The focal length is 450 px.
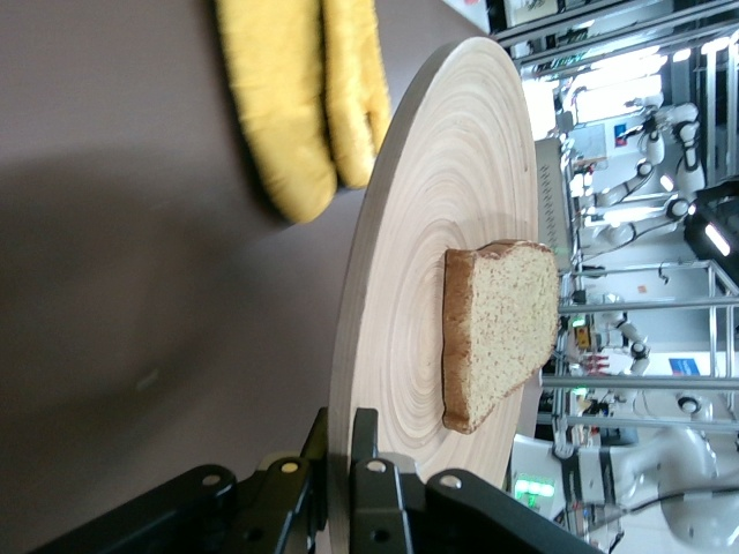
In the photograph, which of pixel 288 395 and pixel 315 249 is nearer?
pixel 288 395

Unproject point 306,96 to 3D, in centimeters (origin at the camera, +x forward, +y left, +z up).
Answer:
(35.2, 5.3, 14.7)

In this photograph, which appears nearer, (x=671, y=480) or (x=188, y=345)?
(x=188, y=345)

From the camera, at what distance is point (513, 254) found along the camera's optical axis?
290 millimetres

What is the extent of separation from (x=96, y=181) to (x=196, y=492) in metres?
0.169

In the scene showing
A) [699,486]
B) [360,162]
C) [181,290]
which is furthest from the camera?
[699,486]

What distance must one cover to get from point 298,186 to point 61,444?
212mm

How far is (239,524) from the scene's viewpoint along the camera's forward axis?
0.293ft

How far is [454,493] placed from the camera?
10.6 centimetres

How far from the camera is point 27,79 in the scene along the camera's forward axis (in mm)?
188

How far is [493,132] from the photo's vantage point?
0.269 m

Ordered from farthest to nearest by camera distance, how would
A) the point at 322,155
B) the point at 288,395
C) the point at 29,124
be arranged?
the point at 322,155
the point at 288,395
the point at 29,124

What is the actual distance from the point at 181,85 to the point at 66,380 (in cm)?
17.4

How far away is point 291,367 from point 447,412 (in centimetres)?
12.3

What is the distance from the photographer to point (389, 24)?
0.578 meters

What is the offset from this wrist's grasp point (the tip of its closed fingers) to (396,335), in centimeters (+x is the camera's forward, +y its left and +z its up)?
(5.4, -2.2, 3.6)

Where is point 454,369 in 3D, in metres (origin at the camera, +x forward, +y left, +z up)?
(0.264, -0.048, -0.052)

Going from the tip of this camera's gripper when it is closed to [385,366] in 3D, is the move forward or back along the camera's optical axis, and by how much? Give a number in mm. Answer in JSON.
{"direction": "forward", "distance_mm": 43}

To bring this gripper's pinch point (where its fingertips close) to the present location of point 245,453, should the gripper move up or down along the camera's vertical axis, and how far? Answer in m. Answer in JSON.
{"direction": "down", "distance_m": 0.046}

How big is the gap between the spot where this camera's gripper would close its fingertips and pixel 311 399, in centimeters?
19.2

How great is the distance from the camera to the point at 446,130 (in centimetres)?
22.6

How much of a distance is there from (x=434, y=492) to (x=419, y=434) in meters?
0.139

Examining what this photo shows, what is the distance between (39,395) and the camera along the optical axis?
0.596ft

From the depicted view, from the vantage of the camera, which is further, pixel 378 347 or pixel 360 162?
pixel 360 162

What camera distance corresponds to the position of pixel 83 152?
0.676 ft

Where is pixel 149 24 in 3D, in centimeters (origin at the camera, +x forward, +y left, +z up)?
(24.4, 12.3, 14.2)

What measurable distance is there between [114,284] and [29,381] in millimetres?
55
